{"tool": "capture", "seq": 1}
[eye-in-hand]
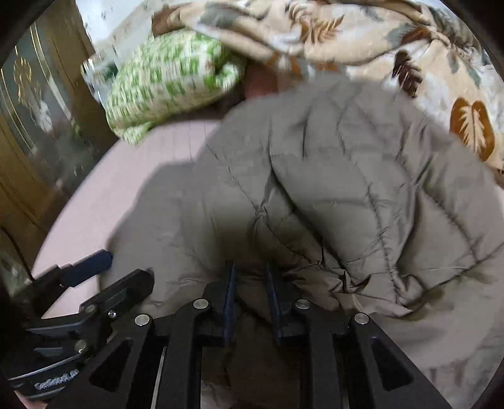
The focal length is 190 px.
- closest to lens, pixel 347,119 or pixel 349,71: pixel 347,119
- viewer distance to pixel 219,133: 15.9 cm
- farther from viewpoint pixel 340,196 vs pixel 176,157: pixel 176,157
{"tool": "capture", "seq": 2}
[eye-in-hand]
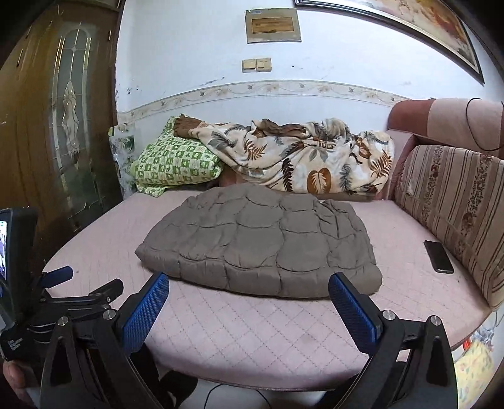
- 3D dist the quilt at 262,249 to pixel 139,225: 51.5 cm
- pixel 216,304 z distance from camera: 33.9 cm
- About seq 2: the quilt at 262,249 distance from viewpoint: 35.6 cm
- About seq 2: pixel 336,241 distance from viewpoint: 37.6 cm
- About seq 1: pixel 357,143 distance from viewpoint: 9.6 cm
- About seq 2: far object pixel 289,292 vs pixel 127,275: pixel 127,275
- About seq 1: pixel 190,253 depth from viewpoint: 13.3 cm
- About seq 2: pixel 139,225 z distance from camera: 63.9 cm
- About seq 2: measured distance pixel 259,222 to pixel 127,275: 35.2 cm
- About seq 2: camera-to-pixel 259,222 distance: 41.6 cm
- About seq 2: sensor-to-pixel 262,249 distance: 35.5 cm
